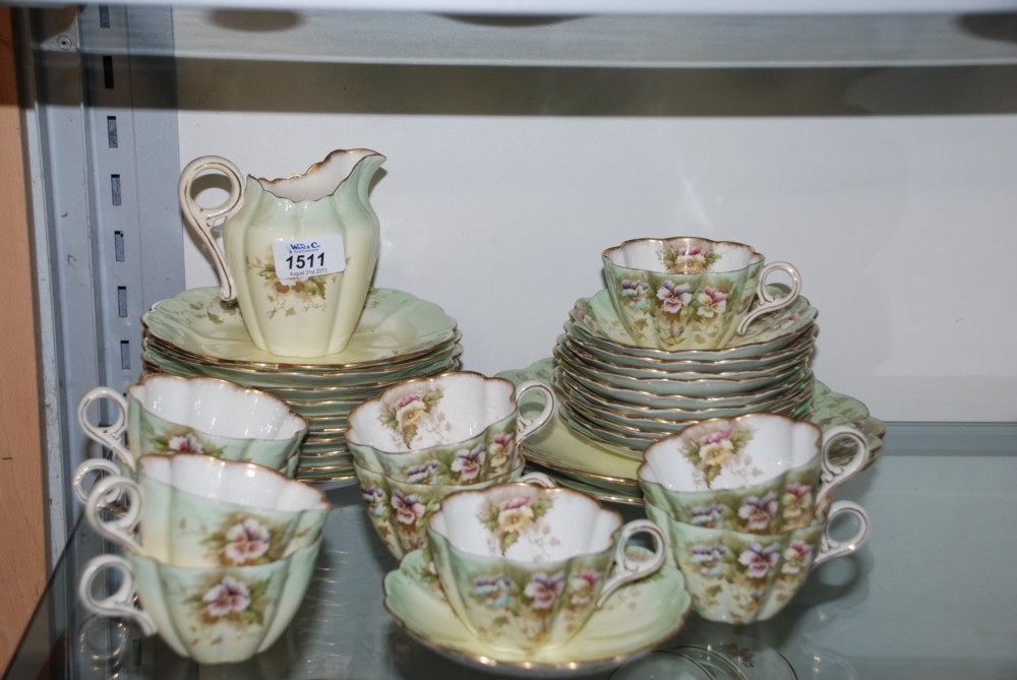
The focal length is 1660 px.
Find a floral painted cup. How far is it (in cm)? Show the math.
Location: (208, 512)
Opposite edges: (84, 506), (326, 518)
Apparent size = √((326 − 84)² + (518 − 506)²) = 242 px
Actual size ≈ 10.8 cm
Distance = focal length × actual size / apparent size = 1660 × 10.8 / 242 = 74.1 cm
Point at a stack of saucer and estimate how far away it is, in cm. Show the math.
Location: (306, 382)
Opposite edges: (144, 349), (456, 367)
Apparent size = √((456 − 144)² + (367 − 349)²) = 313 px
Actual size ≈ 16.9 cm
Distance = focal length × actual size / apparent size = 1660 × 16.9 / 313 = 89.6 cm
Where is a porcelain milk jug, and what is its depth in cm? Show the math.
Location: (293, 248)
Opposite edges: (271, 181), (327, 354)
Apparent size = √((327 − 271)² + (354 − 181)²) = 182 px
Actual size ≈ 9.9 cm
Distance = focal length × actual size / apparent size = 1660 × 9.9 / 182 = 90.3 cm
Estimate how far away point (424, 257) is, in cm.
100.6
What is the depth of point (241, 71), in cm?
95.8
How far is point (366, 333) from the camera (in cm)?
95.6
